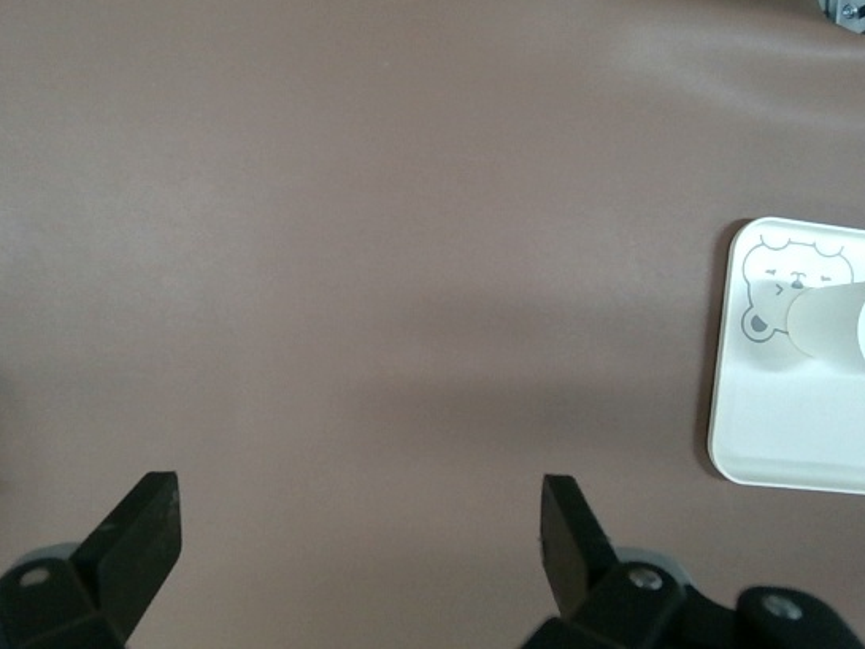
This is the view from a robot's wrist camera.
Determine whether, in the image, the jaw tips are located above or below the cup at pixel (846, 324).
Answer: Below
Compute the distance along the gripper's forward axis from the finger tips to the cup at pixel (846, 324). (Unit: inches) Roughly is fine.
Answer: 11 in
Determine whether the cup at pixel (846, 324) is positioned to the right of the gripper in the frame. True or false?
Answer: True
